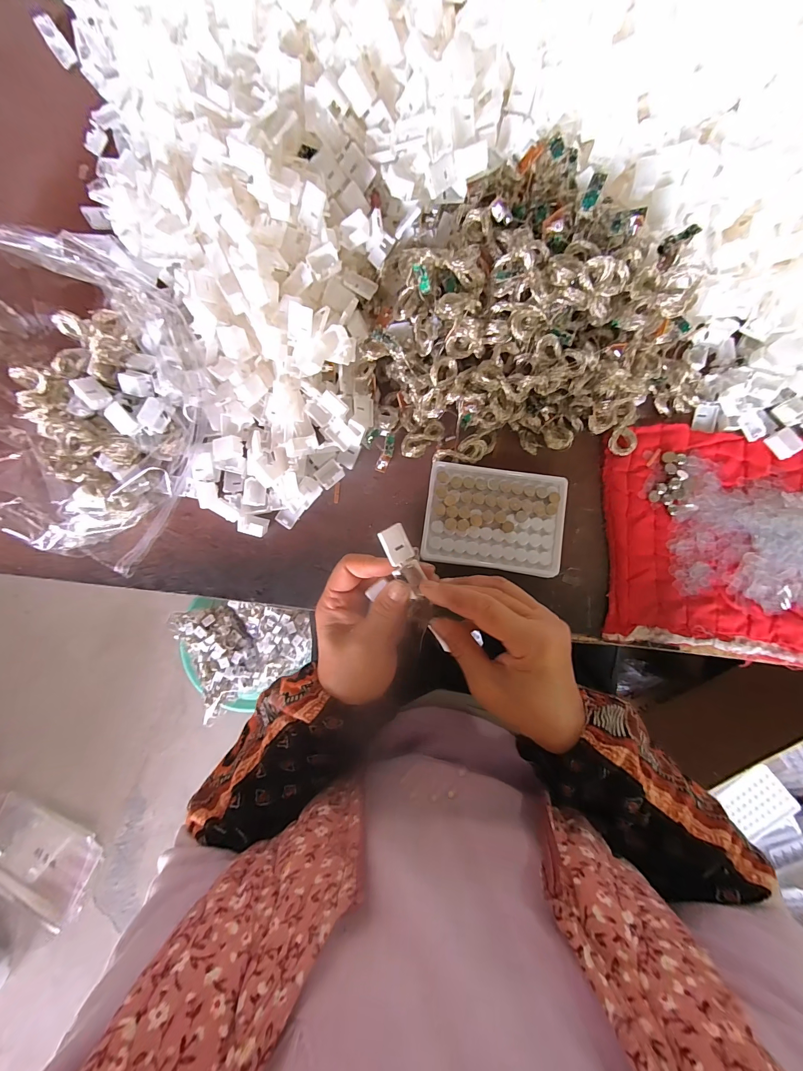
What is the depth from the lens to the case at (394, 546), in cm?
26.2
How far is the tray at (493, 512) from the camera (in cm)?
35.1
